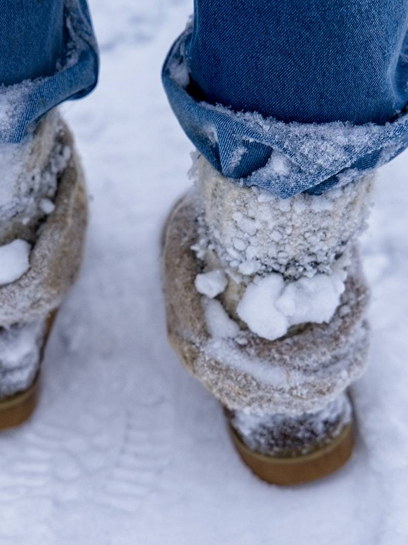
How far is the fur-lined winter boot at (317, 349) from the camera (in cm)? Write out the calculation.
Endpoints: (272, 194), (262, 480)
Physical size ~ 18.2 cm
Size in pixels = sqrt((272 - 262)**2 + (480 - 194)**2) = 286 px
Focal length ~ 2060 px
Depth = focal length * physical size / size in pixels = 2060 * 18.2 / 286 = 131.1 cm
